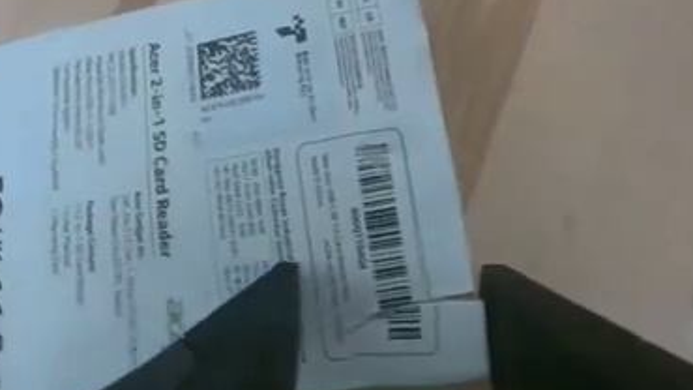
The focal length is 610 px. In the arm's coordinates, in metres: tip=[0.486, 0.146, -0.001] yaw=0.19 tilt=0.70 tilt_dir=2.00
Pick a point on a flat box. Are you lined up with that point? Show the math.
Flat box: pixel (182, 179)
Spot straight below the gripper: (393, 284)
Gap right in the picture ≈ -0.041 m
Gap up in the picture ≈ 0.021 m
Picture right, in the arm's axes = (cos(yaw), sin(yaw)) = (cos(0.19), sin(0.19)) = (0.982, 0.189)
Picture up, in the arm's axes = (-sin(yaw), cos(yaw)) = (-0.189, 0.982)
Move = gap right × picture right + gap up × picture up = -0.041 × (0.982, 0.189) + 0.021 × (-0.189, 0.982) = (-0.044, 0.013) m
Goal = tip + move = (0.486, 0.146) + (-0.044, 0.013) = (0.442, 0.159) m
Length of the move = √((-0.044)² + 0.013²) = 0.046 m
Lined up (within 0.02 m)? 0.046 ≥ 0.02, so no
